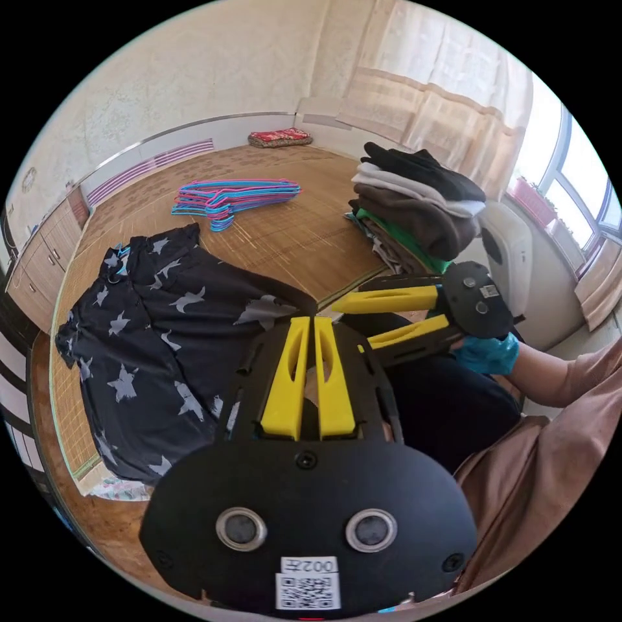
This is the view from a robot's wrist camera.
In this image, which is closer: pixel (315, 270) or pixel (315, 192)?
pixel (315, 270)
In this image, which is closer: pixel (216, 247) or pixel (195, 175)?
pixel (216, 247)
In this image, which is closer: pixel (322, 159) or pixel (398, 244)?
pixel (398, 244)
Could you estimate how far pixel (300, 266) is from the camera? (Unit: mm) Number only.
538
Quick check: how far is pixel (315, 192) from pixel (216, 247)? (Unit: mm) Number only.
662
